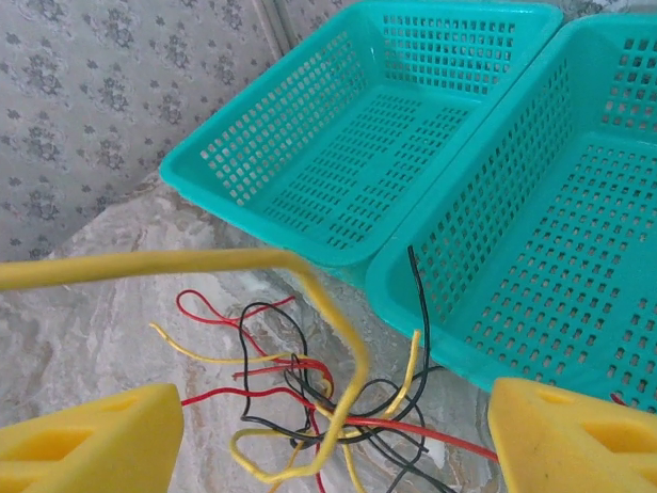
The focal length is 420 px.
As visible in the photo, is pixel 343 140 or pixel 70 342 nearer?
pixel 70 342

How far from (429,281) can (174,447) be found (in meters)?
0.230

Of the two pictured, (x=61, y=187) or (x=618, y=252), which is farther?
(x=61, y=187)

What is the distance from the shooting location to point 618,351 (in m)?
0.290

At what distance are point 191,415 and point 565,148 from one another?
0.425 meters

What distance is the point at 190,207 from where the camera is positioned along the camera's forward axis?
530 millimetres

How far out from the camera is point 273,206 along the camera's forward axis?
482mm

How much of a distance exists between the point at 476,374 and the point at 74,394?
37.9 centimetres

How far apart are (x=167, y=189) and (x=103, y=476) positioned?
0.549 m

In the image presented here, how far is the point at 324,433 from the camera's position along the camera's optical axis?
1.004ft

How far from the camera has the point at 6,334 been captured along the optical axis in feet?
1.564

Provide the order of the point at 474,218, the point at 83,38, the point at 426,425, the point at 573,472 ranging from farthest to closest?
the point at 83,38 → the point at 474,218 → the point at 426,425 → the point at 573,472

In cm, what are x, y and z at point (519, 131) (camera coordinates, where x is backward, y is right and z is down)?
(-33.4, 15.5, -9.3)

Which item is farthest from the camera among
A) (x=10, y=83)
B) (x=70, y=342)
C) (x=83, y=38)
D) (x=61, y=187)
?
(x=61, y=187)

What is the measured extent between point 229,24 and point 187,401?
1.910 feet

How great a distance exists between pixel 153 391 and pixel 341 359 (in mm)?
270

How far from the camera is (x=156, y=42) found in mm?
599

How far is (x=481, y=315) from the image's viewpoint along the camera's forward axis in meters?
0.329

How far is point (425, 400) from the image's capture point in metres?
0.305

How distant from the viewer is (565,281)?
1.072ft

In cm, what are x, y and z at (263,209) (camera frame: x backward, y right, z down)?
(-48.2, -7.4, -4.3)

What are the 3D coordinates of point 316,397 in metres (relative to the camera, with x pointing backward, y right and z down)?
(-0.323, -0.009, 0.117)

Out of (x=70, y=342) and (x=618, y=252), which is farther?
(x=70, y=342)
